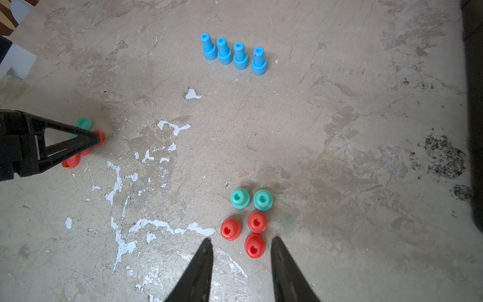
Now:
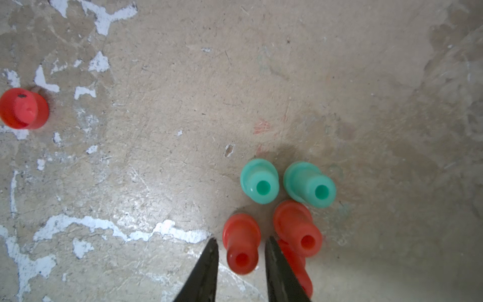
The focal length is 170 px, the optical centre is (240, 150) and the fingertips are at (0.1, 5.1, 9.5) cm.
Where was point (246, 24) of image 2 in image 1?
[236, 128]
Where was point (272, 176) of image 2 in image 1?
[247, 198]
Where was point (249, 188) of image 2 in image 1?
[235, 205]
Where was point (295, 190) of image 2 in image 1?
[259, 205]
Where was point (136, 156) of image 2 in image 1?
[183, 188]
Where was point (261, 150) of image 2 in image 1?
[243, 185]
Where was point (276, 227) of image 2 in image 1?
[249, 224]
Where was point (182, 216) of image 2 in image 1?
[202, 220]
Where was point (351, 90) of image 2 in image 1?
[287, 154]
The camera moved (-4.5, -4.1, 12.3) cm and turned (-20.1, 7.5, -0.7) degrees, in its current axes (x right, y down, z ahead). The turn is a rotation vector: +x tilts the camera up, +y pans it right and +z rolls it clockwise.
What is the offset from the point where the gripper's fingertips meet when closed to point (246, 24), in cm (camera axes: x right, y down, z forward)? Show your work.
In image 1: (236, 128)
Lens distortion: small, but non-square pixels can throw off triangulation
Estimated depth ≈ 12.4 cm
Right of the camera ≈ 0.4 cm
Down from the camera ≈ -8.6 cm
From the fingertips = (right, down, depth) - fingertips = (0.4, -8.6, 12.4) - (0.1, 5.1, 9.5) = (0.3, -13.7, 2.9) cm
Between the fingers? no
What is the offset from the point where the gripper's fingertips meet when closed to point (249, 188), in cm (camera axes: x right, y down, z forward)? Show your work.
In image 1: (235, 205)
Lens distortion: small, but non-square pixels can throw off triangulation
Estimated depth ≈ 9.3 cm
Right of the camera ≈ 0.5 cm
Down from the camera ≈ 1.9 cm
From the fingertips = (right, down, depth) - fingertips = (0.5, 1.9, 9.3) - (0.1, 5.1, 9.5) = (0.4, -3.2, -0.2) cm
Between the fingers? no
